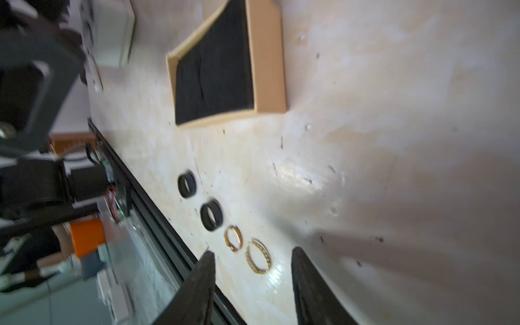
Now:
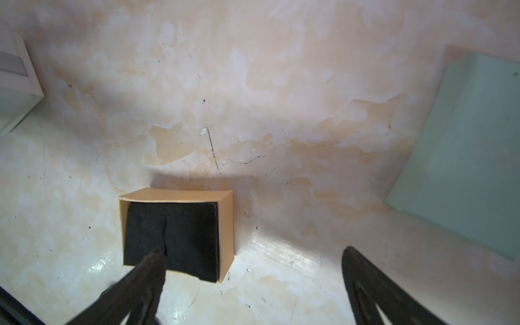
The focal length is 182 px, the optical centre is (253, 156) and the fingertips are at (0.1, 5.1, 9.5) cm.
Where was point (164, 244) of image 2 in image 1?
[200, 87]
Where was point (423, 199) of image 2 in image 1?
out of view
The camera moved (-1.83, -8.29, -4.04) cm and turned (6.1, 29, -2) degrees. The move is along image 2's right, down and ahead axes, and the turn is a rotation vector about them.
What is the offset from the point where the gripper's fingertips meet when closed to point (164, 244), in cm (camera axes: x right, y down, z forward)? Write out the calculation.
In image 1: (200, 87)
Lens distortion: small
Corrected for the turn = (200, 87) rotated by (-6.1, -29, 2) degrees = (79, 85)
Parallax in y = 85 - 244 = -159 px
Pixels from centre = 85 - 156 = -71 px
Depth = (focal length × move down - pixels from centre × move ahead) / parallax = (182 × (-8.29) - (-71) × (-4.04)) / (-159) = (-1508.78 - 286.84) / (-159) = -1795.62 / (-159) = 11.3 cm
Right of the camera ≈ -5.5 cm
Down from the camera ≈ 5.1 cm
Offset = (right, down, depth) - fingertips = (-5.5, 5.1, 11.3) - (0.1, 5.1, 9.5) = (-5.6, 0.0, 1.8) cm
If I closed now, would that point be between the fingertips? no
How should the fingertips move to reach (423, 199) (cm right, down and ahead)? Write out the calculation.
In image 1: out of view, so can't triangulate
Depth by eye ≈ 9.2 cm
Right of the camera ≈ 8.6 cm
Down from the camera ≈ 2.0 cm
Offset = (right, down, depth) - fingertips = (8.6, 2.0, 9.2) - (0.1, 5.1, 9.5) = (8.5, -3.1, -0.3) cm
If I closed now, would that point be between the fingertips? no
